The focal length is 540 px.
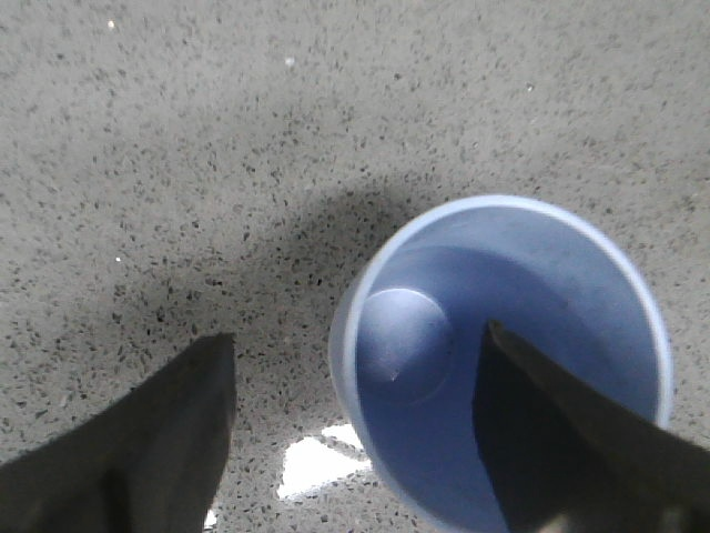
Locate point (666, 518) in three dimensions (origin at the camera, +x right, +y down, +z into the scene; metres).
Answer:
(0.034, 0.030, 0.060)

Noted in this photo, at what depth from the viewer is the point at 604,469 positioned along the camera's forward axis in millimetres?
71

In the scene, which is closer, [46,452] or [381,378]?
[46,452]

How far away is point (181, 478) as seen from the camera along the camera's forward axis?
0.282 feet

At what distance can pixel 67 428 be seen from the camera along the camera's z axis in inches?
7.91

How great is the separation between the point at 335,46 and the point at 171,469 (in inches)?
8.03

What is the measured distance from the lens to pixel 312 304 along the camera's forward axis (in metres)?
0.22

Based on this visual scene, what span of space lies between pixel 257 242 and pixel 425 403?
9.4 centimetres

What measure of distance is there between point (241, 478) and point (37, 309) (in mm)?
100

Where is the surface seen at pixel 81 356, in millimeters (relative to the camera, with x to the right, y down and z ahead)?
(-103, 43, 206)

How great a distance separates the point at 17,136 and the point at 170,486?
7.37 inches

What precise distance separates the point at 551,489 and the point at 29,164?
0.21 metres

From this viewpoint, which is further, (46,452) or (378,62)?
(378,62)

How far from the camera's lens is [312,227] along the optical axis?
0.23m

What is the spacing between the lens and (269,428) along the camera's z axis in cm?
21.3

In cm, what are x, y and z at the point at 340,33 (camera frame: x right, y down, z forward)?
(-0.7, -9.4, 24.6)

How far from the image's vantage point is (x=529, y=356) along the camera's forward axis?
0.10m

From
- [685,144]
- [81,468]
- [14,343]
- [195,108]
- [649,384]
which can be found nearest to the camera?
[81,468]

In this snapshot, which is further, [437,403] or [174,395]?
[437,403]

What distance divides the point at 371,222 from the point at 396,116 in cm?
5.1

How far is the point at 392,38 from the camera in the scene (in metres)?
0.25

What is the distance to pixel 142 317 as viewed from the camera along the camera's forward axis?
212 mm

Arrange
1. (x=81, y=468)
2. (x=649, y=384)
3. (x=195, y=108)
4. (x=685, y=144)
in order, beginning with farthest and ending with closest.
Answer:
(x=685, y=144) → (x=195, y=108) → (x=649, y=384) → (x=81, y=468)
